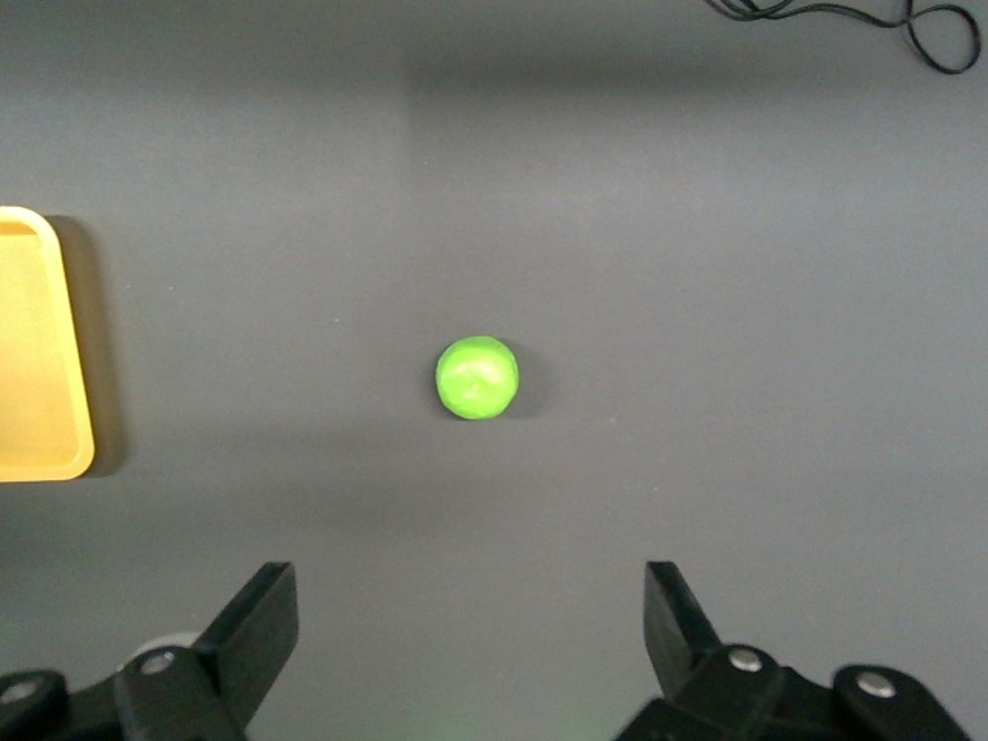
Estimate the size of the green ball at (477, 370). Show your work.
Actual size ≈ 7.4 cm
Edges: (477, 337), (477, 419)
Size in pixels = 419 - 337 = 82 px
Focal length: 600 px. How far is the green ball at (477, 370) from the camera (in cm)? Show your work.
Distance from the camera = focal length * actual size / size in pixels = 600 * 7.4 / 82 = 54.1 cm
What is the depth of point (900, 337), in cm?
58.8
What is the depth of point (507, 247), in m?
0.575
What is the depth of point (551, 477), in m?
0.619
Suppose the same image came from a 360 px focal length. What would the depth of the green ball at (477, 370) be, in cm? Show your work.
Distance from the camera = focal length * actual size / size in pixels = 360 * 7.4 / 82 = 32.5 cm
